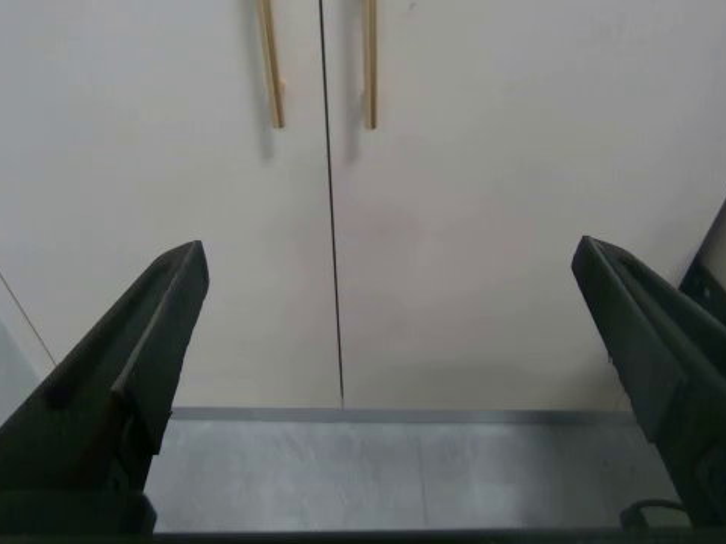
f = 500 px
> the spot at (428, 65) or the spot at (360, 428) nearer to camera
spot at (428, 65)
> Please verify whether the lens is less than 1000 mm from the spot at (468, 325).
yes
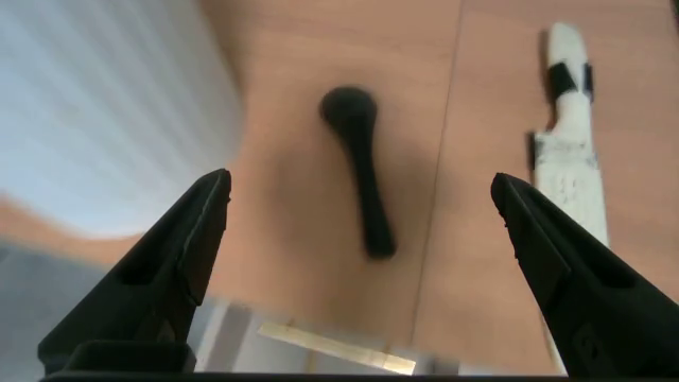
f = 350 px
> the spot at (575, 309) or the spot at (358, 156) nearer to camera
spot at (575, 309)
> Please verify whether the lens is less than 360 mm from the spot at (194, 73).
yes
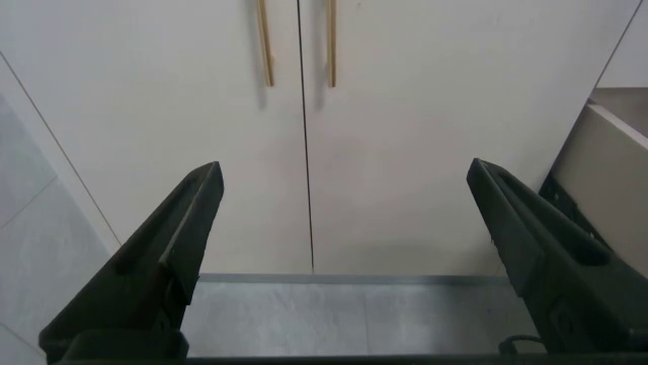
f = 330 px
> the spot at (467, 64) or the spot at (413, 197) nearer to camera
spot at (467, 64)
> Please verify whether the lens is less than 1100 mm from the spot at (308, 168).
yes
